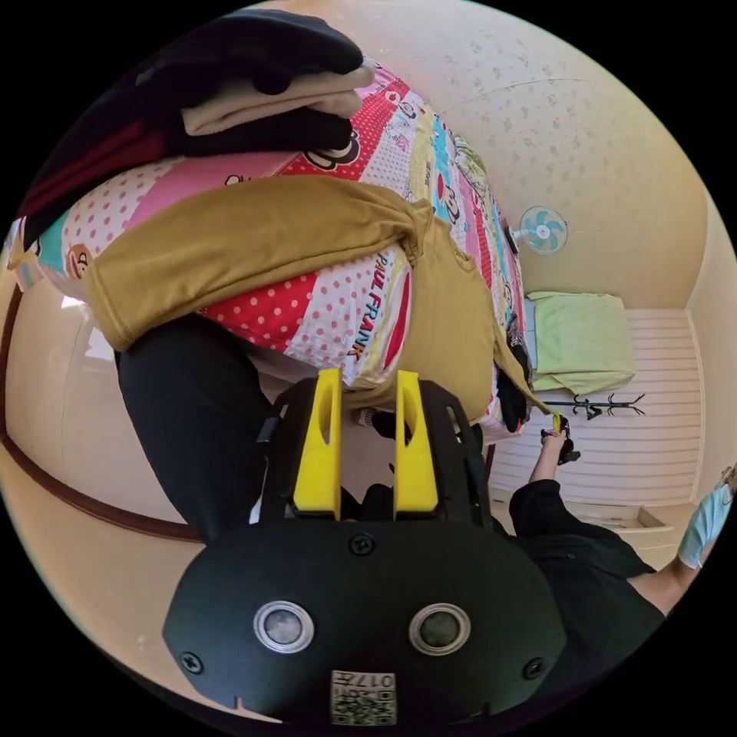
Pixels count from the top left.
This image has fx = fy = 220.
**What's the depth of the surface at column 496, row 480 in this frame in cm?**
The surface at column 496, row 480 sits about 256.8 centimetres away.

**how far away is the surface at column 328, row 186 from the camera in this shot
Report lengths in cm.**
26.2 centimetres from the camera.

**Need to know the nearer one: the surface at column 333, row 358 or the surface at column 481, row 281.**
The nearer one is the surface at column 333, row 358.

